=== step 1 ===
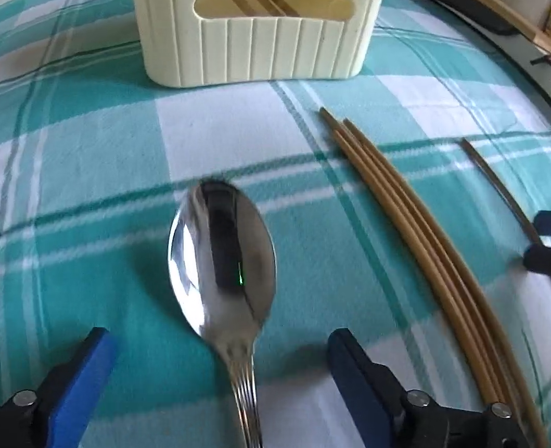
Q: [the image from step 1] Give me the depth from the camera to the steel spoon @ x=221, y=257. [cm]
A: It's roughly 11 centimetres from the lens.
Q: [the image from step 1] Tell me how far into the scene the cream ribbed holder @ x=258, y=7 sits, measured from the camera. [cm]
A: Around 15 centimetres.
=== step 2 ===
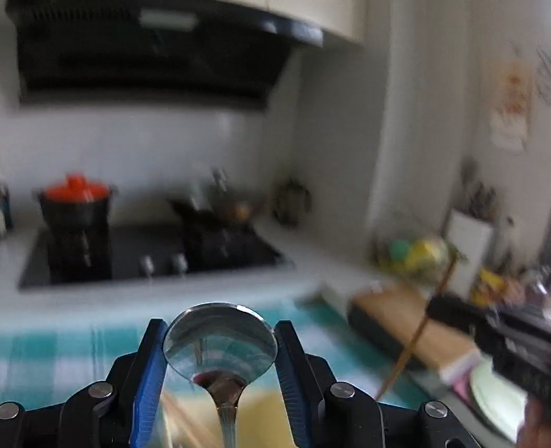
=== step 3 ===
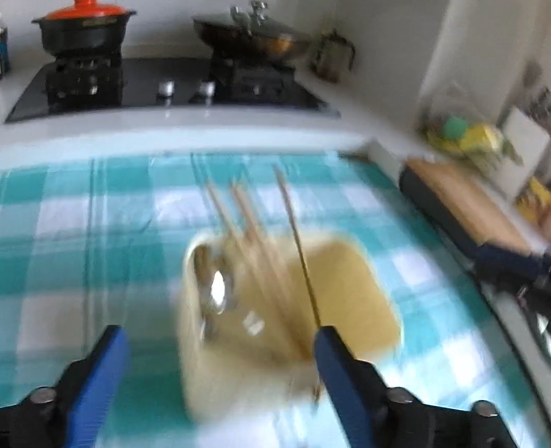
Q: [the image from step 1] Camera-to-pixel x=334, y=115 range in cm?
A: Roughly 19 centimetres.
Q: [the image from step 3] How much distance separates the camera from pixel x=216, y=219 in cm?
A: I'd say 45 centimetres.
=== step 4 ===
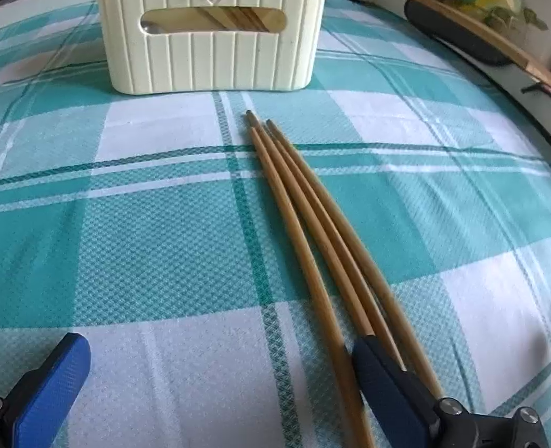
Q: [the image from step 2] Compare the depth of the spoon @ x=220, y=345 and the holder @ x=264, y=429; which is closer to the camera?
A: The spoon is nearer.
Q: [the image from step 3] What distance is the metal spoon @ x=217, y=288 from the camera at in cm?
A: I'd say 25 centimetres.
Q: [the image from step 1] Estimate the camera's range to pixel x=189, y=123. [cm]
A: 17 centimetres, roughly.
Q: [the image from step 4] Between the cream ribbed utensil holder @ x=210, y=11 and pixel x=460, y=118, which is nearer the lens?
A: Pretty sure it's the cream ribbed utensil holder @ x=210, y=11.
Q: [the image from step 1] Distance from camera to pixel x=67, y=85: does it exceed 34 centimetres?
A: no
